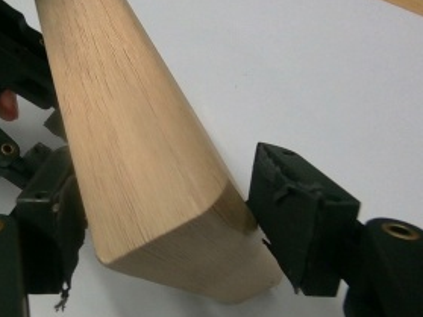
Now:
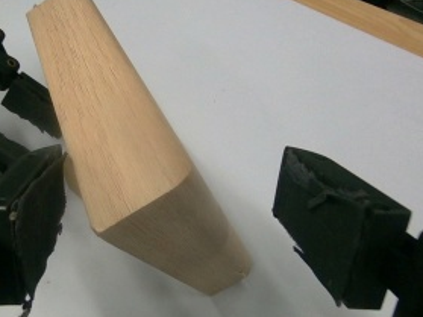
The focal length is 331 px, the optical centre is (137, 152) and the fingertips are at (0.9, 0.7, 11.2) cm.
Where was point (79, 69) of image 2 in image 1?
[88, 50]
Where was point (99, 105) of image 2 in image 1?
[109, 97]
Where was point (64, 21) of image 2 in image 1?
out of view
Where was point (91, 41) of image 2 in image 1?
[103, 17]
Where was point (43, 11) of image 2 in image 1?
out of view
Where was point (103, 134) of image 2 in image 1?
[114, 134]
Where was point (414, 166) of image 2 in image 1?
out of view
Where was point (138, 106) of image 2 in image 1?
[158, 100]
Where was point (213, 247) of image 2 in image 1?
[242, 264]
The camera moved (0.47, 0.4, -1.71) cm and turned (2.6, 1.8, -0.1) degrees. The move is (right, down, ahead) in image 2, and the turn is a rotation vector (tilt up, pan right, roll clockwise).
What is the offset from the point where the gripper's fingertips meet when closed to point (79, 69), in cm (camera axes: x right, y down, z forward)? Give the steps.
Match in image 1: (88, 50)
Lens distortion: small
Without the rotation = (88, 50) rotated by (-2.6, -1.8, 0.1) degrees = (78, 66)
Parallax in y = 66 - 69 = -3 px, too small to triangulate
Estimated depth ~ 11.8 cm
Right of the camera = (x - centre x) * depth / focal length = (79 - 137) * 11.8 / 331 = -2.1 cm
Down from the camera = (y - centre y) * depth / focal length = (69 - 152) * 11.8 / 331 = -3.0 cm
From the fingertips = (right, down, depth) - fingertips = (-2.1, -3.0, 11.8) - (0.9, 0.7, 11.2) = (-3.0, -3.7, 0.6) cm
Would closing now pinch that exact spot? no
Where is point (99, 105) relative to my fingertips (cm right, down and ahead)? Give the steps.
Match in image 1: (109, 97)
Lens distortion: small
Without the rotation = (109, 97) rotated by (-2.6, -1.8, 0.1) degrees = (99, 112)
Parallax in y = 112 - 105 = 7 px, too small to triangulate
Estimated depth ~ 10.4 cm
Right of the camera = (x - centre x) * depth / focal length = (99 - 137) * 10.4 / 331 = -1.2 cm
Down from the camera = (y - centre y) * depth / focal length = (105 - 152) * 10.4 / 331 = -1.5 cm
From the fingertips = (right, down, depth) - fingertips = (-1.2, -1.5, 10.4) - (0.9, 0.7, 11.2) = (-2.1, -2.2, -0.8) cm
Would closing now pinch that exact spot? no
